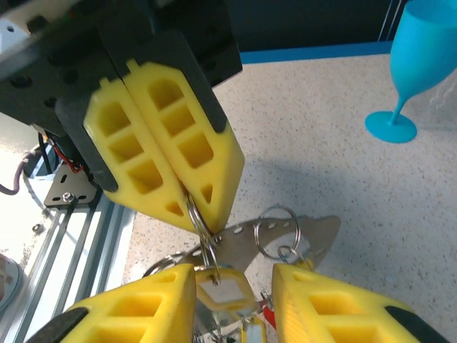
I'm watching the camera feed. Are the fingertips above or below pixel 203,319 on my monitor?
Above.
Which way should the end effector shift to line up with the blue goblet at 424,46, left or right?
right
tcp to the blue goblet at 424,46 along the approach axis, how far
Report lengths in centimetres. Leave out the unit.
26.6
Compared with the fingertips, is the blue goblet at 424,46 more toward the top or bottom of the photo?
Top.
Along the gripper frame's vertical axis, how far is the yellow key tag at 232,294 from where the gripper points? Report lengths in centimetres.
2.3 down
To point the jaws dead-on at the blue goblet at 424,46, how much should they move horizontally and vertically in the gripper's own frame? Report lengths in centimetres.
21.0 right, then 6.3 up
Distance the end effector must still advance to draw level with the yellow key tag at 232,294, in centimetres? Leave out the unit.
1.3
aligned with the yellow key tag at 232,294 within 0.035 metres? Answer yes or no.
Yes.
